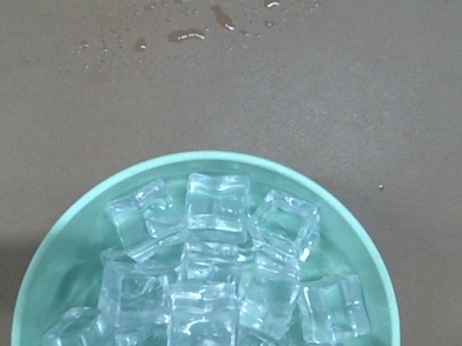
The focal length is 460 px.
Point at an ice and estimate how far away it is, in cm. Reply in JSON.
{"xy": [331, 300], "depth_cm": 17.4}
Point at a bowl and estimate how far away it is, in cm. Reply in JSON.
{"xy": [63, 277], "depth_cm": 16.3}
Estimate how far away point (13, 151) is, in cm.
20.3
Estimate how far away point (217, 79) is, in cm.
20.8
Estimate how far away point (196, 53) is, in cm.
20.7
